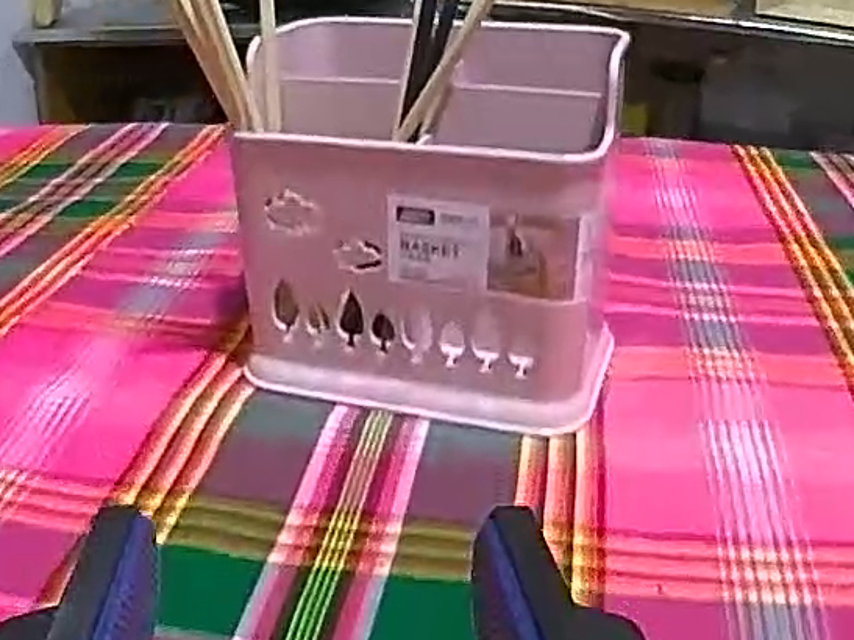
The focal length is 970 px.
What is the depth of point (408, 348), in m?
0.367
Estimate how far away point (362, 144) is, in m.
0.337
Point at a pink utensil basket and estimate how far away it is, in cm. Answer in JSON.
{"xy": [422, 278], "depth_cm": 35.1}
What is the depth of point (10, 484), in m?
0.342
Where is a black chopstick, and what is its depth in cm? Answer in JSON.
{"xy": [422, 24], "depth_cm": 34.8}
